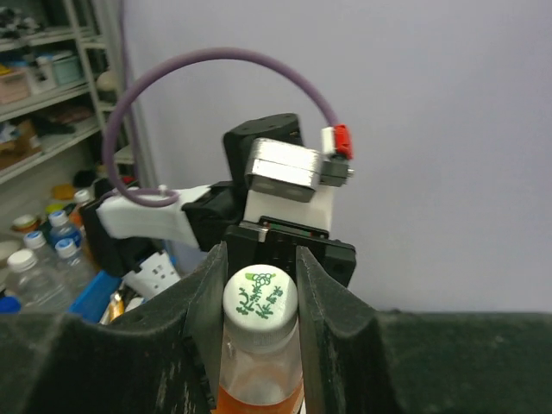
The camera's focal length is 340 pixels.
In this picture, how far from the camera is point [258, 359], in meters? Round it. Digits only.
0.12

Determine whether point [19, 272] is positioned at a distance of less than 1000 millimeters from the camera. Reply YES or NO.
YES.

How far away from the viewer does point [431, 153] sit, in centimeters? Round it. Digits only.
59

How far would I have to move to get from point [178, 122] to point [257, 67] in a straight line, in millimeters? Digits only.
200

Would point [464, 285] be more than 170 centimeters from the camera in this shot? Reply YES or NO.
NO.

